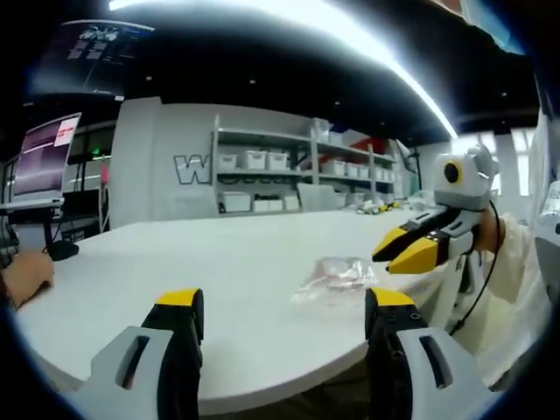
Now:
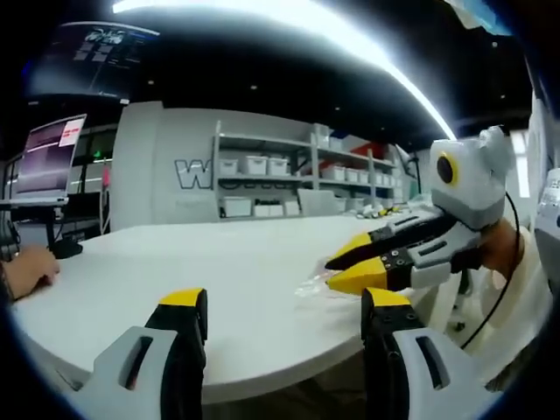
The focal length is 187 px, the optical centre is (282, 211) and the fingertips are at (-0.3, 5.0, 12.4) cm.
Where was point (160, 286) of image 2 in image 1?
[157, 286]
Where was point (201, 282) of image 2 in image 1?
[198, 282]
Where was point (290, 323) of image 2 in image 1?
[288, 330]
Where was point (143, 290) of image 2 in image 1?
[138, 291]
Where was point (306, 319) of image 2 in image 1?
[306, 326]
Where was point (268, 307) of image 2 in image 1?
[265, 312]
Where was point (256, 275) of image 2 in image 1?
[254, 276]
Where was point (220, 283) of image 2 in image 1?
[218, 282]
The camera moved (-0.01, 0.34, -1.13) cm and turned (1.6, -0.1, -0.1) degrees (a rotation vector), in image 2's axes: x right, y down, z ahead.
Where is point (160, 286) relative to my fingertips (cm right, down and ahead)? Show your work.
Match in image 1: (157, 286)
Lens distortion: too large to triangulate
Estimated depth ≈ 18.4 cm
Right of the camera ≈ -15.3 cm
Down from the camera ≈ 9.4 cm
From the fingertips = (right, down, depth) - fingertips = (-15.3, 9.4, 18.4) - (-0.3, 5.0, 12.4) = (-15.0, 4.4, 6.0) cm
Would closing now pinch that exact spot? no
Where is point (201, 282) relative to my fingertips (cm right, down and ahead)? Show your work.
Match in image 1: (198, 282)
Lens distortion: too large to triangulate
Estimated depth ≈ 21.6 cm
Right of the camera ≈ -10.6 cm
Down from the camera ≈ 9.2 cm
From the fingertips = (right, down, depth) - fingertips = (-10.6, 9.2, 21.6) - (-0.3, 5.0, 12.4) = (-10.3, 4.2, 9.2) cm
Would closing now pinch that exact spot? no
